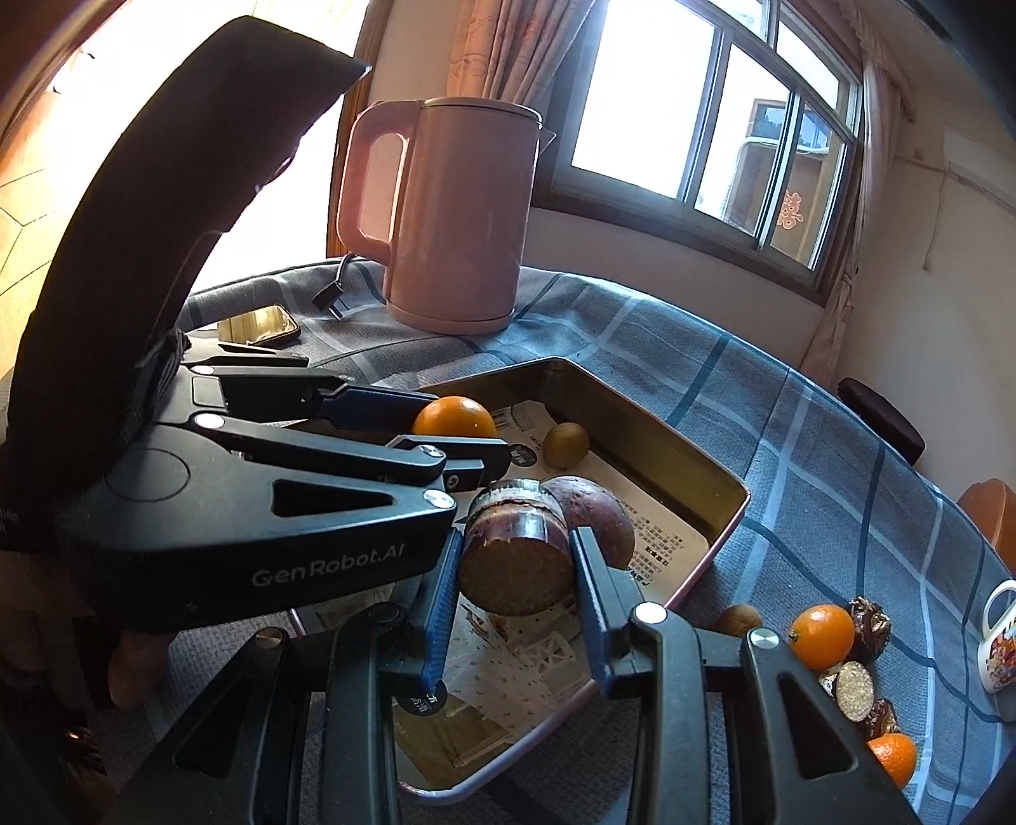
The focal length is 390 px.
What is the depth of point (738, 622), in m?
0.140
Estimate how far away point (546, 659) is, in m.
0.137
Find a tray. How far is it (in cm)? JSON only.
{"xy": [647, 450], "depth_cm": 22.2}
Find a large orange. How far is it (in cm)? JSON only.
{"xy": [456, 416], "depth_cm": 15.2}
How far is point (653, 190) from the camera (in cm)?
108.5
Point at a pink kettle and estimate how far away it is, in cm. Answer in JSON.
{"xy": [463, 187], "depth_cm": 29.3}
